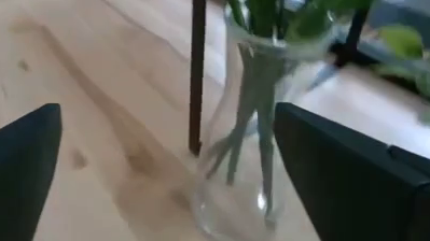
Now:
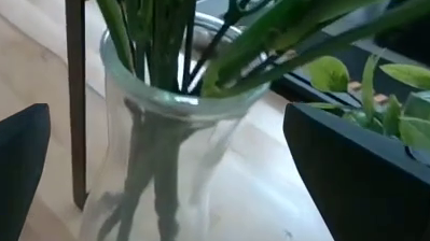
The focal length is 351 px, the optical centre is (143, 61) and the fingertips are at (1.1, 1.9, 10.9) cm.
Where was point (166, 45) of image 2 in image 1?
[267, 12]
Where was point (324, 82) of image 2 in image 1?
[402, 51]
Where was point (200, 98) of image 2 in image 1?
[287, 43]
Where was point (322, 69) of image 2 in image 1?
[398, 39]
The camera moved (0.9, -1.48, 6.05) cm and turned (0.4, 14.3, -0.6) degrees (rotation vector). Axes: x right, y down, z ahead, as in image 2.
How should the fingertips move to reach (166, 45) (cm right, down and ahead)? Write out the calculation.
Same point in image 1: (267, 12)
Lens distortion: small
Corrected for the turn = (267, 12) rotated by (-0.4, -14.3, 0.6) degrees = (175, 18)
Disparity in y = 18 - 45 = -27 px
Pixels from centre = 18 - 61 = -43 px
Depth = (focal length * move down - pixels from centre * move ahead) / disparity = (351 * (-1.48) - (-43) * 6.05) / (-27) = (-519.48 - (-260.15)) / (-27) = -259.33 / (-27) = 9.6 cm
Right of the camera = (x - centre x) * depth / focal length = (166 - 143) * 9.6 / 351 = 0.6 cm
Down from the camera = (y - centre y) * depth / focal length = (45 - 61) * 9.6 / 351 = -0.4 cm
From the fingertips = (right, down, depth) - fingertips = (0.6, -0.4, 9.6) - (1.1, 1.9, 10.9) = (-0.5, -2.3, -1.3) cm
If I closed now, would that point be between the fingertips? no
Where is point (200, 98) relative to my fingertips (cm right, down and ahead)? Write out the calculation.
Same point in image 1: (287, 43)
Lens distortion: small
Corrected for the turn = (287, 43) rotated by (-0.4, -14.3, 0.6) degrees = (192, 48)
Disparity in y = 48 - 98 = -50 px
Pixels from centre = 48 - 61 = -13 px
Depth = (focal length * move down - pixels from centre * move ahead) / disparity = (351 * (-1.48) - (-13) * 6.05) / (-50) = (-519.48 - (-78.65)) / (-50) = -440.83 / (-50) = 8.8 cm
Right of the camera = (x - centre x) * depth / focal length = (200 - 143) * 8.8 / 351 = 1.4 cm
Down from the camera = (y - centre y) * depth / focal length = (98 - 61) * 8.8 / 351 = 0.9 cm
From the fingertips = (right, down, depth) - fingertips = (1.4, 0.9, 8.8) - (1.1, 1.9, 10.9) = (0.3, -1.0, -2.1) cm
If I closed now, would that point be between the fingertips? maybe
